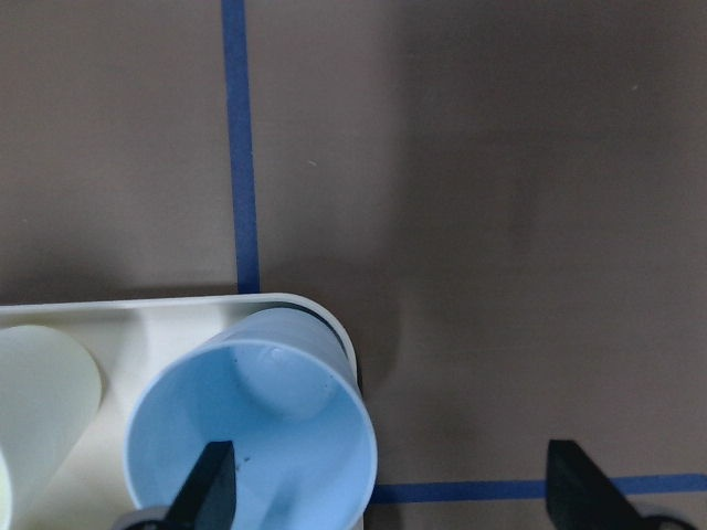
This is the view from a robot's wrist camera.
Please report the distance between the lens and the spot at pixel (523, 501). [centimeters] 25.2 cm
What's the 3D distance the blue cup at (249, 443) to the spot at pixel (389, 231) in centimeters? 10.9 cm
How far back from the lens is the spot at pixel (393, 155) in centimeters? 22.2 cm
